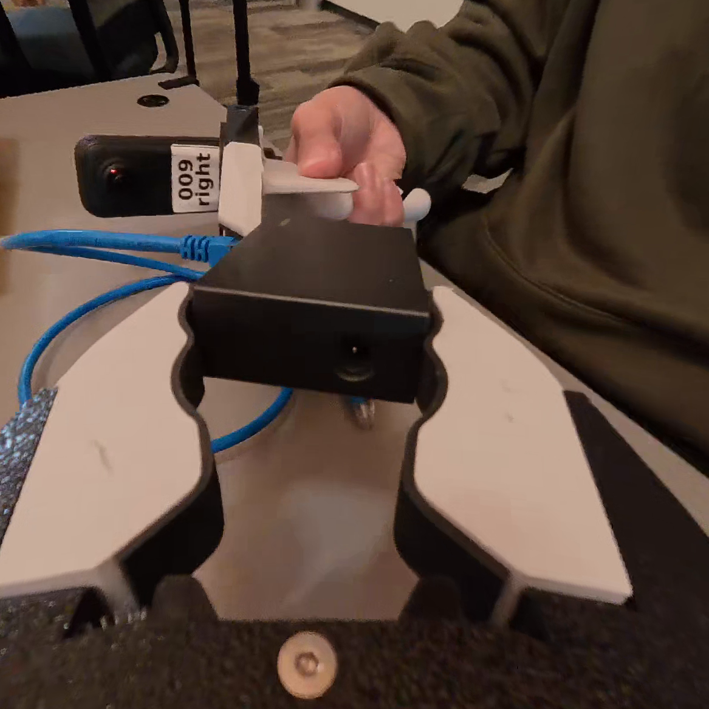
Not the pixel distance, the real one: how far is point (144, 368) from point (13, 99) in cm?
~58.7 centimetres

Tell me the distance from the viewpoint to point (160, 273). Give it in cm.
~32.9 centimetres

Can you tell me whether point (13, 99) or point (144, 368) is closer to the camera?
Point (144, 368)

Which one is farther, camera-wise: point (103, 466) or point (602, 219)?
Point (602, 219)

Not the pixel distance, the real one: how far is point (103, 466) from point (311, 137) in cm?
~19.3 centimetres

